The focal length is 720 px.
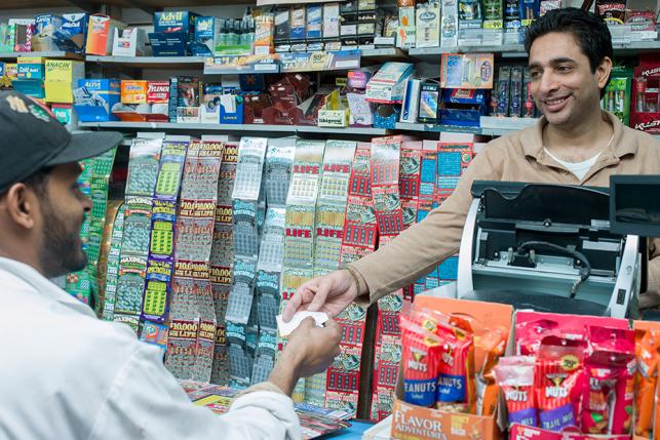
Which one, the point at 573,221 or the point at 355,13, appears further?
the point at 355,13

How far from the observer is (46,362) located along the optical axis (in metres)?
1.15

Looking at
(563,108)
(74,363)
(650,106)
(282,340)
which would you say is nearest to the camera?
(74,363)

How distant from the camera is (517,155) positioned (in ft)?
8.52

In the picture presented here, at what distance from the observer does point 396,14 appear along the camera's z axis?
4.27 m

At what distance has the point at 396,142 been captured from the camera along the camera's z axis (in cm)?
407

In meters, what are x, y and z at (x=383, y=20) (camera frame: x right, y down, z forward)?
(0.32, -1.19, 4.29)

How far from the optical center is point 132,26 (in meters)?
5.55

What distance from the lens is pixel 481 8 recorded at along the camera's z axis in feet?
12.7

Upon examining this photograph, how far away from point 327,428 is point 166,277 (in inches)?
112

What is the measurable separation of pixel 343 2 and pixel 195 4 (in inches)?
53.4

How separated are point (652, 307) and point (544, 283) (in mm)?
445

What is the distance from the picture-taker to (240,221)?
14.7ft

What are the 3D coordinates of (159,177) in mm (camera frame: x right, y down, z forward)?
(-1116, -276, 4742)

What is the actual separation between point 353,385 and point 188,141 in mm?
1929

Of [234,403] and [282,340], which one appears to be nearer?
[234,403]

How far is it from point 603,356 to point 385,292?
115 cm

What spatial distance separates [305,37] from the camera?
174 inches

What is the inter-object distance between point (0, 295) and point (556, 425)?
0.96 m

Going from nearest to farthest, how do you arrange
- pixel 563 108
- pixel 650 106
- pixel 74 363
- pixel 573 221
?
pixel 74 363 < pixel 573 221 < pixel 563 108 < pixel 650 106

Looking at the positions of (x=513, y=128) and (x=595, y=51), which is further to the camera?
(x=513, y=128)

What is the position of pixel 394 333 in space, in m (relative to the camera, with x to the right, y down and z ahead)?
(0.36, 0.63, 4.02)

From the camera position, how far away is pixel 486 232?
2049 millimetres
